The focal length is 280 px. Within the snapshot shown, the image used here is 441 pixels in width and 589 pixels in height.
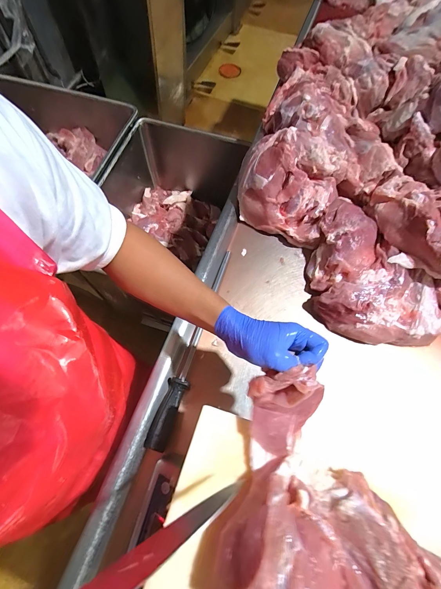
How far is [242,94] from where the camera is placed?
2.185 metres

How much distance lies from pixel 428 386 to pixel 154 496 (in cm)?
54.4

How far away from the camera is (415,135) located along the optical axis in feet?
1.972

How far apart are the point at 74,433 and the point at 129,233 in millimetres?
258

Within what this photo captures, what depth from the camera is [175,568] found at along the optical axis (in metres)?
0.315

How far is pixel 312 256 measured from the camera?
620 mm

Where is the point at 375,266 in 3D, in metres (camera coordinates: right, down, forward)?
(0.305, -0.055, 0.546)

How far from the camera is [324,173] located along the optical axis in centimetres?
61.3

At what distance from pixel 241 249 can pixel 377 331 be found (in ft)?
1.063

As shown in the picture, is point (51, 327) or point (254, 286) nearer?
point (51, 327)

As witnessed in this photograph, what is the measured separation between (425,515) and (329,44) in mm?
1063

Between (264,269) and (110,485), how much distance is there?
1.590 ft

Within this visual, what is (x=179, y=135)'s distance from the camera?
1.113 meters

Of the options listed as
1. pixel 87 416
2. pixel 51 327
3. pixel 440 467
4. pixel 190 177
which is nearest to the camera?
pixel 51 327

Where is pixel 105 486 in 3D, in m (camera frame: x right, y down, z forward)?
(-0.181, 0.301, 0.434)

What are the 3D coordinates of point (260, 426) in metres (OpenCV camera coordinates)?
(0.050, 0.165, 0.346)

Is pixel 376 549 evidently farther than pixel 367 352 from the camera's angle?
No

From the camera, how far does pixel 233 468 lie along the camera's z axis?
355 millimetres

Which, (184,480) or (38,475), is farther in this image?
(184,480)

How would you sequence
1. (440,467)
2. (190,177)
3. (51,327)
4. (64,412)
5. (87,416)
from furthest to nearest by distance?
(190,177), (440,467), (87,416), (64,412), (51,327)

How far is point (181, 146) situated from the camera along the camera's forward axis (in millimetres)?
1147

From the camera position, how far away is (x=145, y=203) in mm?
1182

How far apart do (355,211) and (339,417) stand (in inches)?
17.01
